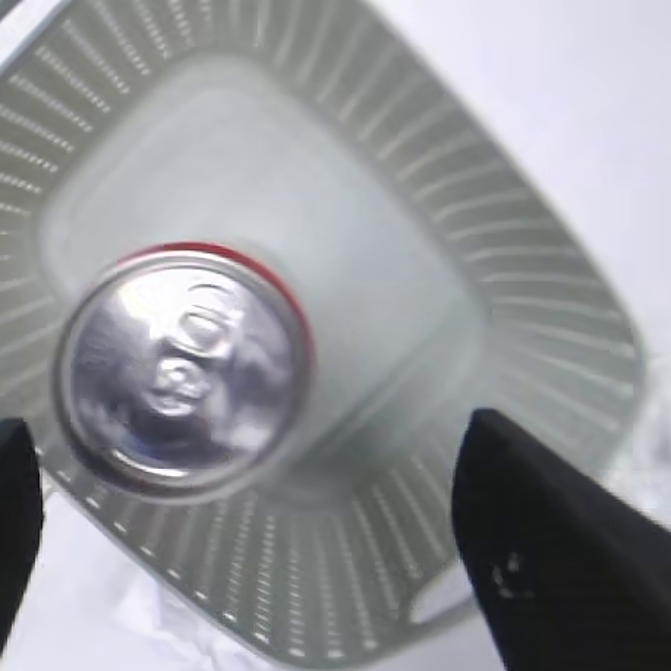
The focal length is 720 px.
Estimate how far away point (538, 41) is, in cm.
27.0
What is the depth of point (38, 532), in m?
0.119
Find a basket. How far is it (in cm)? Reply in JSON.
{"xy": [520, 277], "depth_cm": 24.0}
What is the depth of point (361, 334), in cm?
28.4
